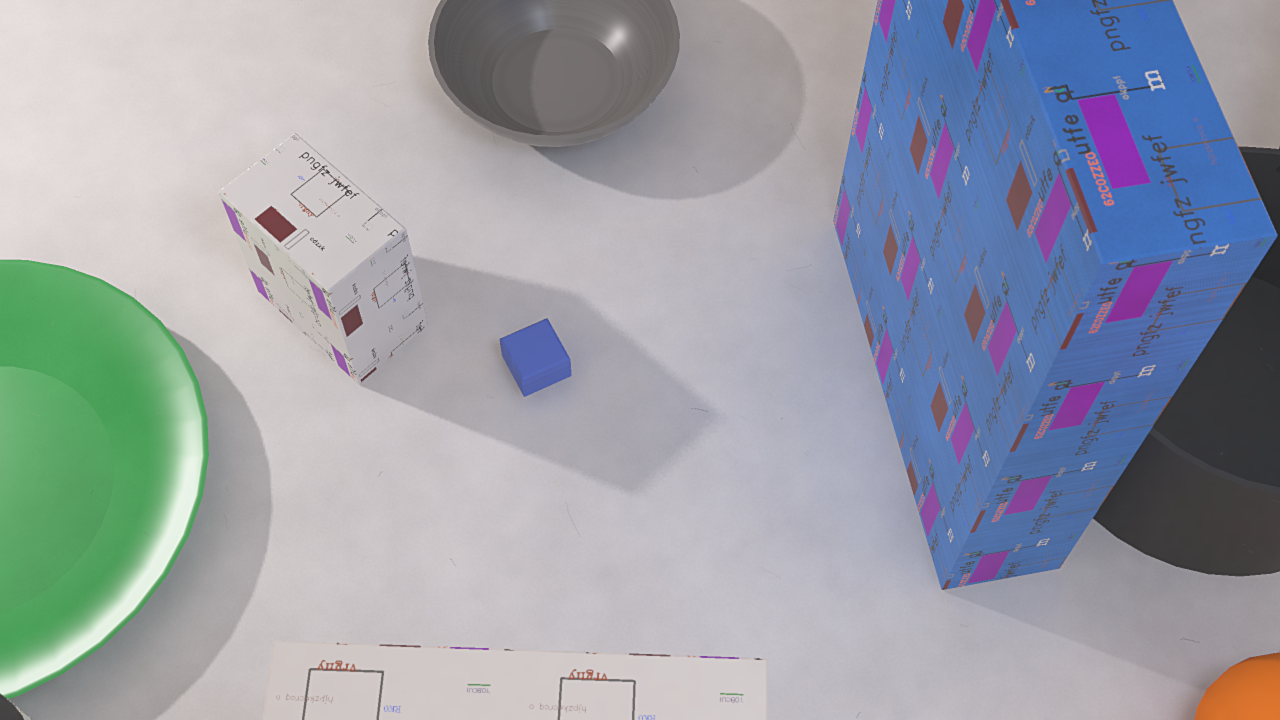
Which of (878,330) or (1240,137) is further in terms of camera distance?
(1240,137)

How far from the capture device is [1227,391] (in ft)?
2.508

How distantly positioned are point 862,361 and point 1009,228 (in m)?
0.230

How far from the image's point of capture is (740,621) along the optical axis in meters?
0.714

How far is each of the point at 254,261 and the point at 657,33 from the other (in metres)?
0.241

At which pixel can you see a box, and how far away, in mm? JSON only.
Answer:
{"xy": [1036, 255], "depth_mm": 529}

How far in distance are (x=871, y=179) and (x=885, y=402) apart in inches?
4.33

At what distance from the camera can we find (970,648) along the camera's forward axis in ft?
2.325

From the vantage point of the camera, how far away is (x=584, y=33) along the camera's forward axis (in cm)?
86.4

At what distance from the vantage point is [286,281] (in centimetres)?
73.5

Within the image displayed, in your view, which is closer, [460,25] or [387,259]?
[387,259]

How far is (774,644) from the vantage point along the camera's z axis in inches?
27.92

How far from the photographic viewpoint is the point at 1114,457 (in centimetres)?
61.7

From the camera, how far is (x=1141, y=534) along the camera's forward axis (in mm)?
718

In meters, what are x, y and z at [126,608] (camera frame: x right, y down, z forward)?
(-0.220, 0.106, 0.692)

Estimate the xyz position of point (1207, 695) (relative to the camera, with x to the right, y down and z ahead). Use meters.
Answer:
(0.231, 0.137, 0.659)

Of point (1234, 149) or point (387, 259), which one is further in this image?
point (387, 259)

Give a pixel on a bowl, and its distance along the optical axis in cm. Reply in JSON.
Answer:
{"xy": [553, 64], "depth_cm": 85.4}

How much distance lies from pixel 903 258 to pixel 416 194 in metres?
0.263
